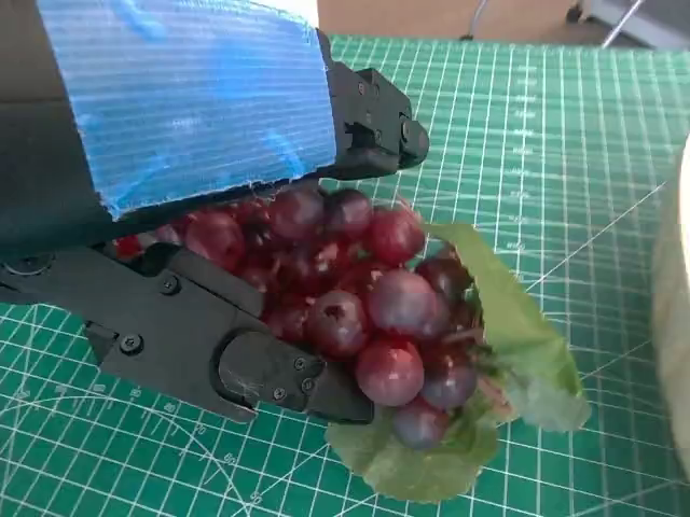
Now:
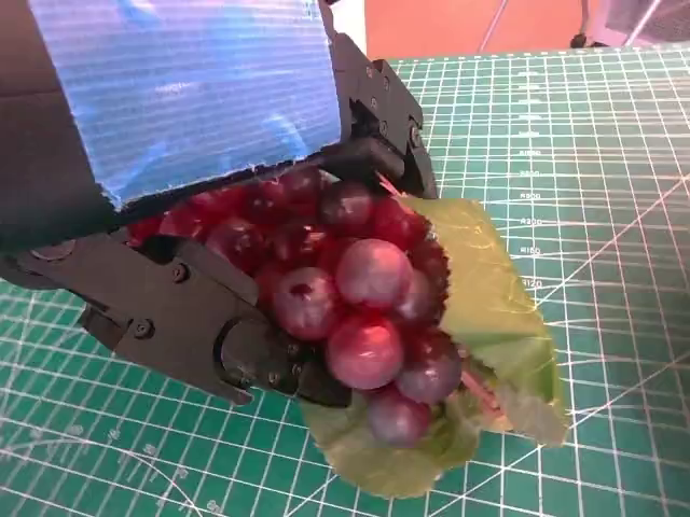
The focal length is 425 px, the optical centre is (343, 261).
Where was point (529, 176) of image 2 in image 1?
[520, 174]
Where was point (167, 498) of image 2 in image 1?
[183, 451]
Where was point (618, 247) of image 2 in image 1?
[592, 248]
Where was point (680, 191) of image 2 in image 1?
[652, 200]
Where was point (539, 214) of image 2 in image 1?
[526, 213]
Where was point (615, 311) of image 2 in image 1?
[583, 307]
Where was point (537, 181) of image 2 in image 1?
[526, 180]
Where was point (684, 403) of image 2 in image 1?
[630, 389]
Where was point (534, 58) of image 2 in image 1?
[534, 53]
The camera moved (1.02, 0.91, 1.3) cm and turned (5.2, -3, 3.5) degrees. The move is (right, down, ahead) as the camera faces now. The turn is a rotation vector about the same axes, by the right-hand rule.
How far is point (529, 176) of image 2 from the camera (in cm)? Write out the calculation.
Match in image 1: (520, 174)
Lens distortion: small
Corrected for the turn = (520, 174) rotated by (-5.2, 3, -3.5) degrees = (539, 201)
Parallax in y = 201 - 176 = 25 px
Pixels from centre = 201 - 261 = -60 px
Depth = (focal length · move down - pixels from centre · move ahead) / parallax = (425 · 0.91 - (-60) · 1.3) / 25 = (386.75 - (-78)) / 25 = 464.75 / 25 = 18.6 cm
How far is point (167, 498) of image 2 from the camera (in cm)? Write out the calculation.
Match in image 1: (183, 451)
Lens distortion: small
Corrected for the turn = (183, 451) rotated by (-5.2, 3, -3.5) degrees = (214, 505)
Parallax in x = 214 - 167 = 47 px
Pixels from centre = 214 - 343 = -129 px
Depth = (focal length · move right - pixels from centre · move ahead) / parallax = (425 · 1.02 - (-129) · 1.3) / 47 = (433.5 - (-167.7)) / 47 = 601.2 / 47 = 12.8 cm
